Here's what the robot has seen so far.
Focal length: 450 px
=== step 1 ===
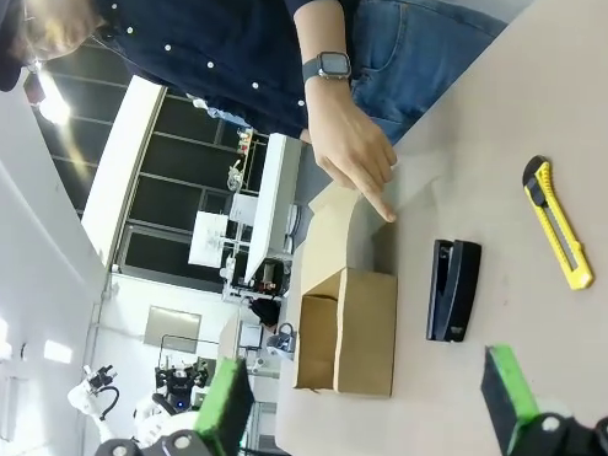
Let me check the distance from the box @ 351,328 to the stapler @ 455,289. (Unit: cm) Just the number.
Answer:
19.5
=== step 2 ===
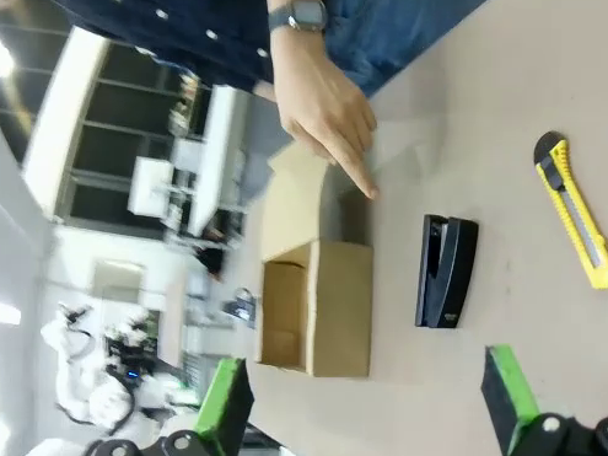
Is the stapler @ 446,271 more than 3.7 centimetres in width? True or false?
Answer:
true
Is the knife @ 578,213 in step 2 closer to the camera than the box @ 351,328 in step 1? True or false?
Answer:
true
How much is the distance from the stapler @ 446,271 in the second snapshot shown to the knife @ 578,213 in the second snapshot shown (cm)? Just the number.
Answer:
14.4
